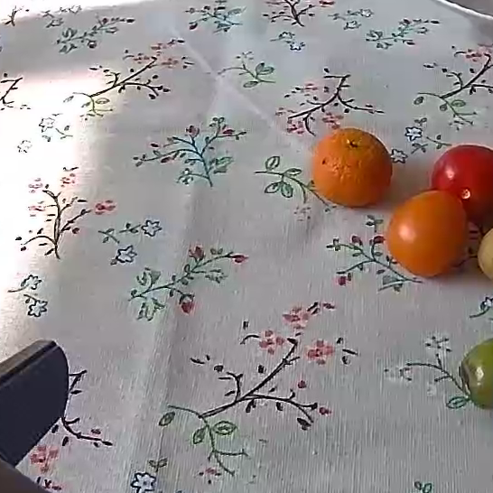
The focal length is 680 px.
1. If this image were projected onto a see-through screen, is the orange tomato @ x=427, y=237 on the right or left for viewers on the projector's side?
right
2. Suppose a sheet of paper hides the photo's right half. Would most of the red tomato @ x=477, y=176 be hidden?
yes
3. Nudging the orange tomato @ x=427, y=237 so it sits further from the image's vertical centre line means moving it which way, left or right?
right
